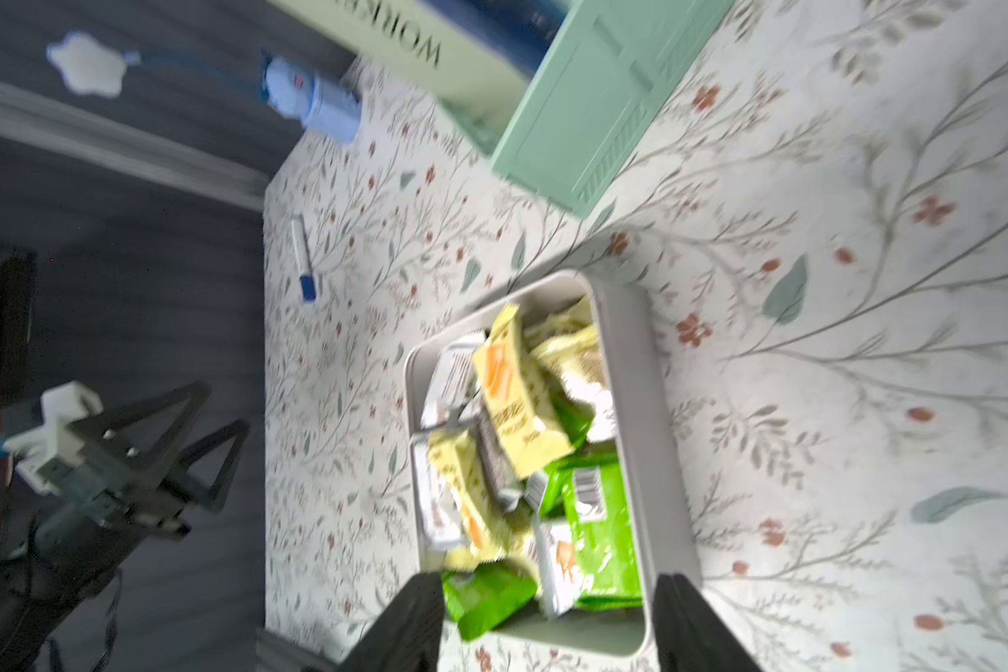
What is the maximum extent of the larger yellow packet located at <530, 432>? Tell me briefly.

Maybe 8.0 cm.

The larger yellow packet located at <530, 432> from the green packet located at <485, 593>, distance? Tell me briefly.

Straight line: 10.9 cm.

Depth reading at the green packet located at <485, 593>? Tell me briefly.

26.0 cm from the camera.

